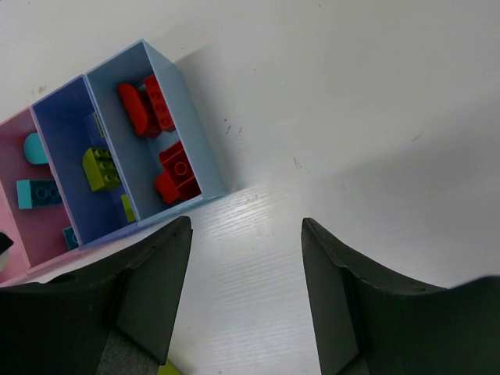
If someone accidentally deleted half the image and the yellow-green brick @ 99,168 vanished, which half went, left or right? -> left
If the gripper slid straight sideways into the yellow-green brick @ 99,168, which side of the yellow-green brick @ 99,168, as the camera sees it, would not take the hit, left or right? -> left
